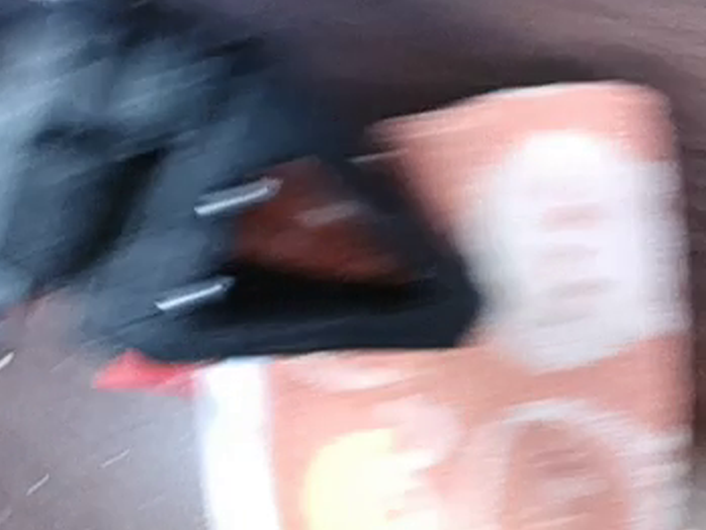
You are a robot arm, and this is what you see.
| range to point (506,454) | 6.2 inches |
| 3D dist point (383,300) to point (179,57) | 2.7 inches |
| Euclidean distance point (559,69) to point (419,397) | 3.7 inches |
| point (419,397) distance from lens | 6.5 inches |
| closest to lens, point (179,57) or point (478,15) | point (179,57) |
